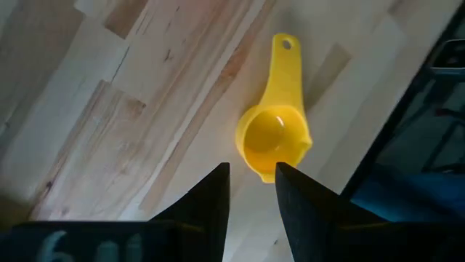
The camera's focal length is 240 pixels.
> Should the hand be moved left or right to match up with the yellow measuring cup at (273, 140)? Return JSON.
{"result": "right"}
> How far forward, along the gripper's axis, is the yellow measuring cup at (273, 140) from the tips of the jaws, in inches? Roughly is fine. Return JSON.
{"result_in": 6}
